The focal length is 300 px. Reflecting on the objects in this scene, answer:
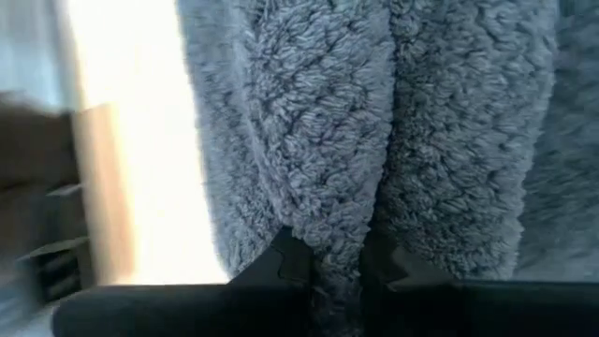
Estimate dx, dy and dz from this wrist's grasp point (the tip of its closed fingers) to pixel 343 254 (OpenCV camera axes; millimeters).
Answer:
(1, 3, -33)

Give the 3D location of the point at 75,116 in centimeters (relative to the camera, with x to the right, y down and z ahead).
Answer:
(-19.6, -4.7, 26.3)

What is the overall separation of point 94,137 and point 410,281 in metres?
0.28

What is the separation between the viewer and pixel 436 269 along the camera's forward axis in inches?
2.48

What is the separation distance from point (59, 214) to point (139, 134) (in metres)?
0.09

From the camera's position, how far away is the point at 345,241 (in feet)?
0.25

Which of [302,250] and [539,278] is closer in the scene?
[302,250]

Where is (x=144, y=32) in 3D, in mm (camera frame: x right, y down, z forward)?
(-110, -97, 213)

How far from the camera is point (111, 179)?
0.804 feet

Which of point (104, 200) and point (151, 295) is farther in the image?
point (104, 200)

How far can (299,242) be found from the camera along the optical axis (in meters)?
0.07

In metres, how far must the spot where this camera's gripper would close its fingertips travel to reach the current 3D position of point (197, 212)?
0.12

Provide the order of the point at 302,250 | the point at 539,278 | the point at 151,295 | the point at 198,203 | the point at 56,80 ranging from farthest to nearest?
the point at 56,80 > the point at 198,203 > the point at 539,278 > the point at 302,250 > the point at 151,295

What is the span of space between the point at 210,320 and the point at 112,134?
0.25 meters

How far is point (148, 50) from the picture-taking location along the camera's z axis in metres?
0.21

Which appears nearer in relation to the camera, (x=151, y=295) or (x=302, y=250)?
(x=151, y=295)

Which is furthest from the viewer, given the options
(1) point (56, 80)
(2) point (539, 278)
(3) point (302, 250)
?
(1) point (56, 80)

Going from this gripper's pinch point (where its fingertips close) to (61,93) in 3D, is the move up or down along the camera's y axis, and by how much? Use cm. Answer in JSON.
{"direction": "up", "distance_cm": 8.8}

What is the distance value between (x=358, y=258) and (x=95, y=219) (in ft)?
0.84

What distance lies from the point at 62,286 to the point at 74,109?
0.480 feet

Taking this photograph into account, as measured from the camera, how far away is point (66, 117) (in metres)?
0.27

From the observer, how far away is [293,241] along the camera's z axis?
0.250 ft

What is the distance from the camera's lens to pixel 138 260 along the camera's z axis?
0.24 meters

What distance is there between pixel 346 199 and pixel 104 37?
0.26 metres

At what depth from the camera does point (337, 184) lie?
3.04 inches

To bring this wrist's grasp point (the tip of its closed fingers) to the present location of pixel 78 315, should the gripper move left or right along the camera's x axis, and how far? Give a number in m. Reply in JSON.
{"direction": "left", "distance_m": 0.036}

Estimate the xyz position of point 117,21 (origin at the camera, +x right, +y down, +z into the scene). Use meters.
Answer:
(-0.137, -0.112, 0.227)
